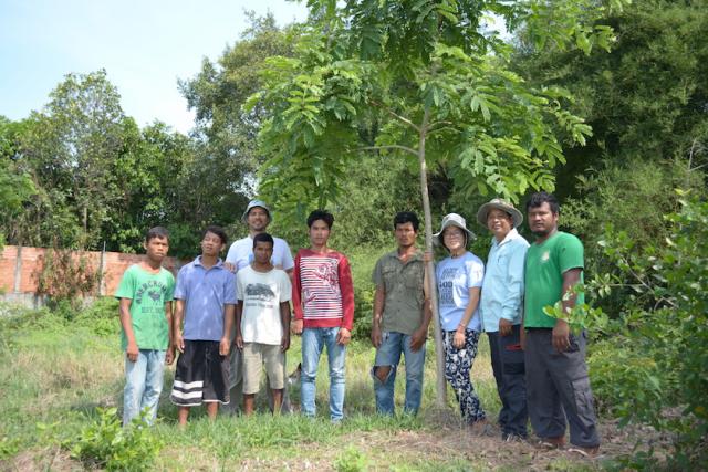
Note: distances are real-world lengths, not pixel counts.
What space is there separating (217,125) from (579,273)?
17.7m

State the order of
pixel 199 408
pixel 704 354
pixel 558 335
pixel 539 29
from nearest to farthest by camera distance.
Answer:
pixel 704 354, pixel 558 335, pixel 539 29, pixel 199 408

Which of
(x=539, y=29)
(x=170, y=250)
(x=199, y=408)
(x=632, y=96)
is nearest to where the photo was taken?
(x=539, y=29)

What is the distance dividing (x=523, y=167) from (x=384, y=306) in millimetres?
1909

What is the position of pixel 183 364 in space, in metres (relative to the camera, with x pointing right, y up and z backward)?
(-1.53, -1.15, -5.72)

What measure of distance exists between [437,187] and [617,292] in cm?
799

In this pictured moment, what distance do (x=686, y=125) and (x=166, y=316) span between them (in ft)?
31.9

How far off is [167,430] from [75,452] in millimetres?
1072

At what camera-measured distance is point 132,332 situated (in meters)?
5.46

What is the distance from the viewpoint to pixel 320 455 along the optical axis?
4.60 meters

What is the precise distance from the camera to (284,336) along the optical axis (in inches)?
235

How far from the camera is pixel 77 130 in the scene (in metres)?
18.6

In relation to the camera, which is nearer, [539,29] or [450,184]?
[539,29]

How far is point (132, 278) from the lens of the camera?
18.4 ft

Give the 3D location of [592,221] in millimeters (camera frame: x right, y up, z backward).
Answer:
(4231, 255, -11305)

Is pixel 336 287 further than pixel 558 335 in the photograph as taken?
Yes

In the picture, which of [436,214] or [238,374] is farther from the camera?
[436,214]

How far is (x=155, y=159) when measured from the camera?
20.5 m

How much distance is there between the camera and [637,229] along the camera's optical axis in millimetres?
10320

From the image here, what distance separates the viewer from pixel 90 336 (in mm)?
15023

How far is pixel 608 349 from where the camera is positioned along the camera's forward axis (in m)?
7.65

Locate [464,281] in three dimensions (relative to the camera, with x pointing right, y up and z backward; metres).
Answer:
(0.97, -0.40, -5.59)

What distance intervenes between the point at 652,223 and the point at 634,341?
7.43 m
